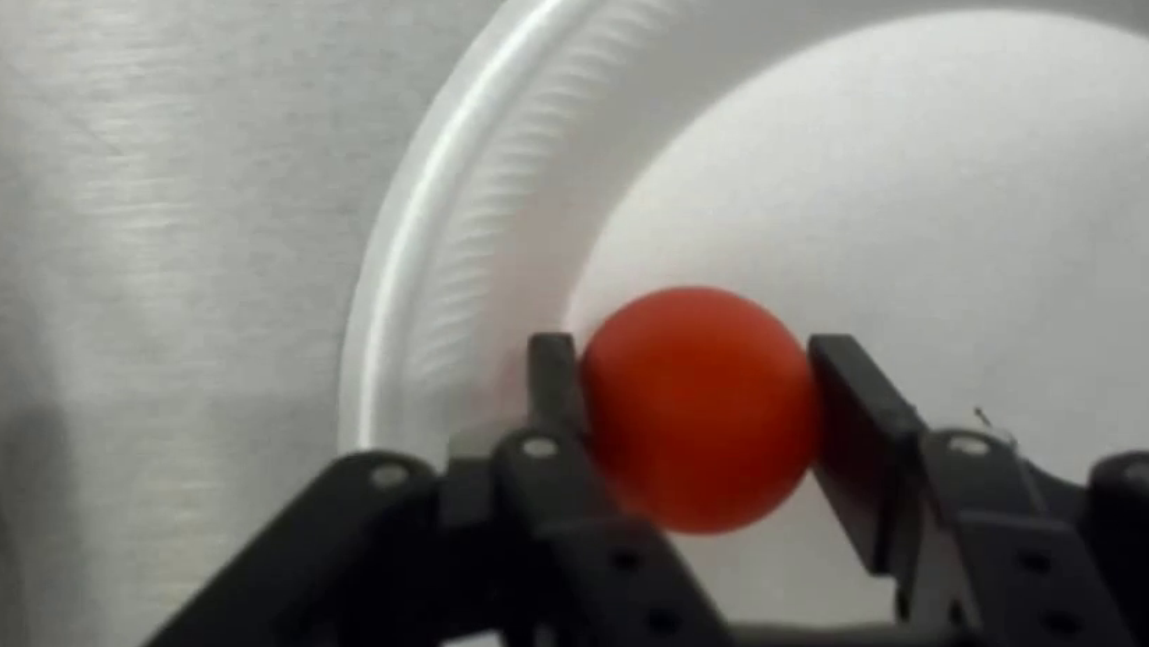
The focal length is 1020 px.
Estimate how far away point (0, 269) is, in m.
0.198
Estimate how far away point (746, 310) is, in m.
0.161
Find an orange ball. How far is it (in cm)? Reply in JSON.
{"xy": [695, 364], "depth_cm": 15.2}
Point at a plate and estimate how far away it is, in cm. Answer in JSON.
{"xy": [930, 81], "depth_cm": 18.0}
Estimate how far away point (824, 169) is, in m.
0.184
